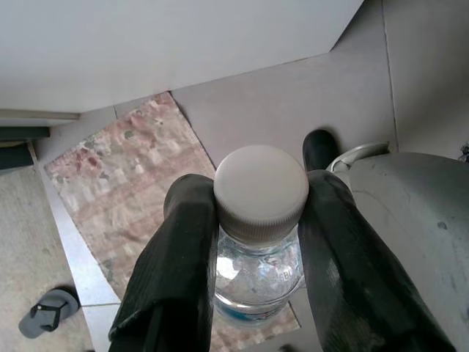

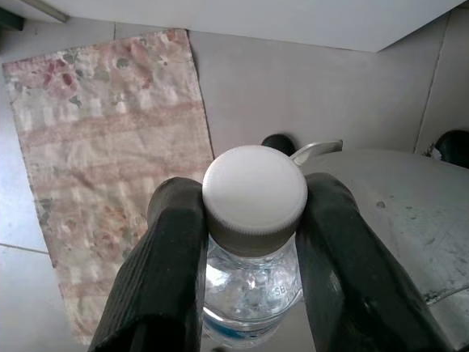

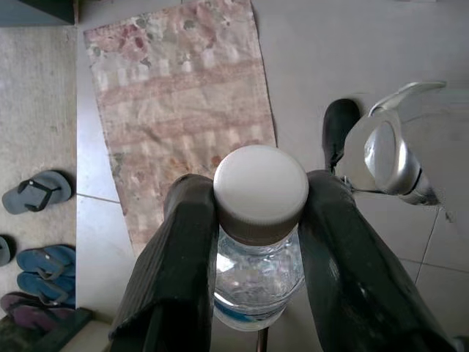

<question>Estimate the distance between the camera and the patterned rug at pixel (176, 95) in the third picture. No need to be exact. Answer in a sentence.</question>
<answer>The patterned rug at pixel (176, 95) in the third picture lies at roughly 26 inches from the camera.</answer>
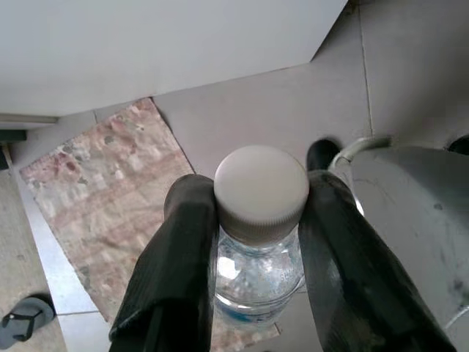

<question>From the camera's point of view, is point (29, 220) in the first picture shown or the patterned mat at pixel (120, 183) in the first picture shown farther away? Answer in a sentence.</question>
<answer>Measured from the camera, the farther of the patterned mat at pixel (120, 183) in the first picture shown and point (29, 220) in the first picture shown is point (29, 220) in the first picture shown.</answer>
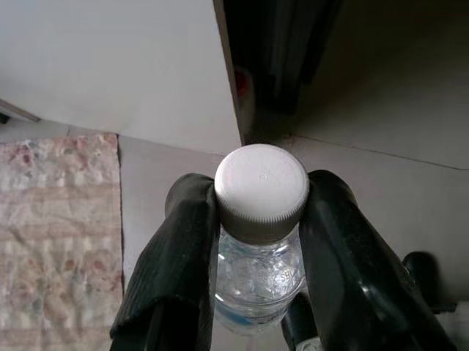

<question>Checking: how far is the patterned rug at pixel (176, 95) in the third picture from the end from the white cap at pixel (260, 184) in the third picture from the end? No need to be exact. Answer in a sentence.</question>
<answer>The vector from the patterned rug at pixel (176, 95) in the third picture from the end to the white cap at pixel (260, 184) in the third picture from the end has a length of 25 inches.</answer>
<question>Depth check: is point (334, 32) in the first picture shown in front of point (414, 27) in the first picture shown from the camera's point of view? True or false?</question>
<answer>true</answer>
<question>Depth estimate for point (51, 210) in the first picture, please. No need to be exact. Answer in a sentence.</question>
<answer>Point (51, 210) in the first picture lies at roughly 31 inches from the camera.</answer>
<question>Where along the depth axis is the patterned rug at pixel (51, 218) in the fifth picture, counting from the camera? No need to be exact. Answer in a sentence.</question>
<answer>The scene depth at the patterned rug at pixel (51, 218) in the fifth picture is 30 inches.</answer>
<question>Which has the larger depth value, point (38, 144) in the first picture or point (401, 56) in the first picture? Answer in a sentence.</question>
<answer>Comparing point (38, 144) in the first picture with point (401, 56) in the first picture, the object at greater depth is point (38, 144) in the first picture.</answer>
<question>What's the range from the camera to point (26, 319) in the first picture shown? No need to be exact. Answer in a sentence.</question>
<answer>The range from the camera to point (26, 319) in the first picture shown is 35 inches.</answer>
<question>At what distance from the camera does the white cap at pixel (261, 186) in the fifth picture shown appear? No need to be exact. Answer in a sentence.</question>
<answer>As far as I can tell, the white cap at pixel (261, 186) in the fifth picture shown is 3 inches from the camera.</answer>
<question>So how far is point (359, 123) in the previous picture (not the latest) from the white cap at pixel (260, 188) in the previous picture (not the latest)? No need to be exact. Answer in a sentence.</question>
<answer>The direct distance between point (359, 123) in the previous picture (not the latest) and the white cap at pixel (260, 188) in the previous picture (not the latest) works out to 23 inches.</answer>
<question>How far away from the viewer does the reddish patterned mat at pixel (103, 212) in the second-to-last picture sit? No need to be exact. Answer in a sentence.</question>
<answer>The depth of the reddish patterned mat at pixel (103, 212) in the second-to-last picture is 29 inches.</answer>
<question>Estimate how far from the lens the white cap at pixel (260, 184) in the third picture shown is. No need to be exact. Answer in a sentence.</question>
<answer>The distance between the camera and the white cap at pixel (260, 184) in the third picture shown comes out to 3 inches.</answer>
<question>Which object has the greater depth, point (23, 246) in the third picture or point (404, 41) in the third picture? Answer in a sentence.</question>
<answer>Of the pair point (23, 246) in the third picture and point (404, 41) in the third picture, the one farther out is point (23, 246) in the third picture.</answer>
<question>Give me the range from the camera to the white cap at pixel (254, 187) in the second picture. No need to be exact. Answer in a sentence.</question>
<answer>Looking through the camera, the white cap at pixel (254, 187) in the second picture is about 3 inches away.</answer>
